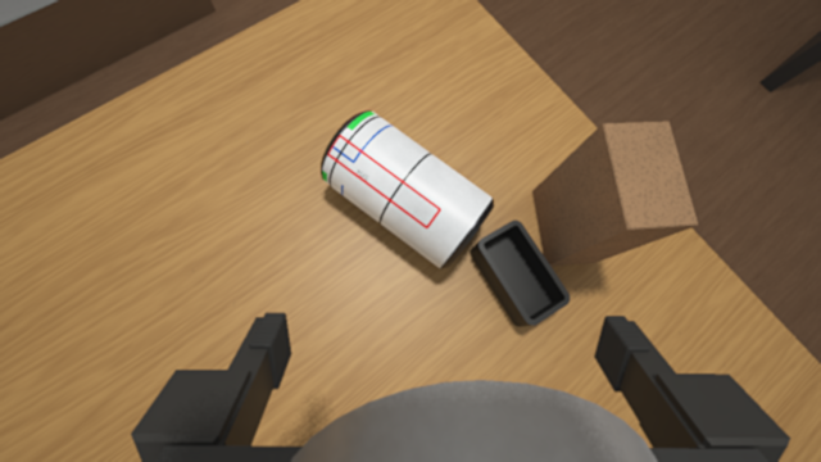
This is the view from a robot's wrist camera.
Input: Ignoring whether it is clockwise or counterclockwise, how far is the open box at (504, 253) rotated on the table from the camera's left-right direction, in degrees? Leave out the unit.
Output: 59
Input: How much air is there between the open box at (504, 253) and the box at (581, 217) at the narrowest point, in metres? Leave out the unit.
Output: 0.009
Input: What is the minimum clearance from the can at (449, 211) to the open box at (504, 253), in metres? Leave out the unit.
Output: 0.007
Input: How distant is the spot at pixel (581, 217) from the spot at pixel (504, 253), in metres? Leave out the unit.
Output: 0.076
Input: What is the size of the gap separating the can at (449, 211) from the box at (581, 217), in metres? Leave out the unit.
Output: 0.050
